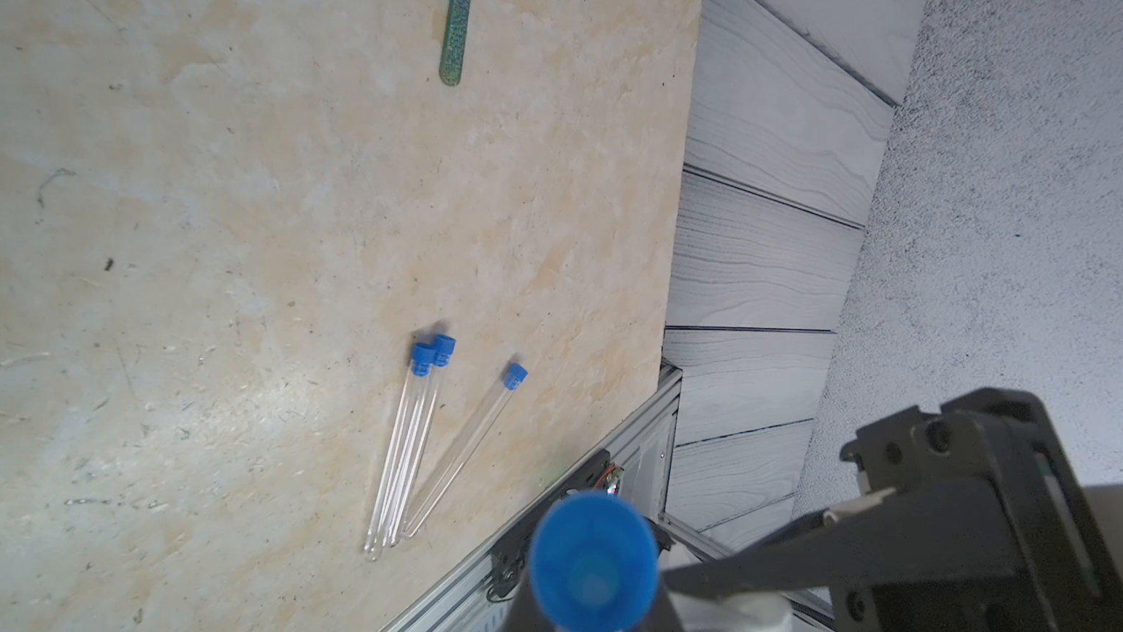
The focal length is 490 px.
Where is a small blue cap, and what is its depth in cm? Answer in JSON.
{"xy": [611, 578], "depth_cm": 6.7}
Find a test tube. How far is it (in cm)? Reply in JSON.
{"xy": [466, 443], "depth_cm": 42.7}
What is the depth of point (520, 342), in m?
0.449
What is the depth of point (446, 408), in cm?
39.5
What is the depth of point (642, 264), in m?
0.599
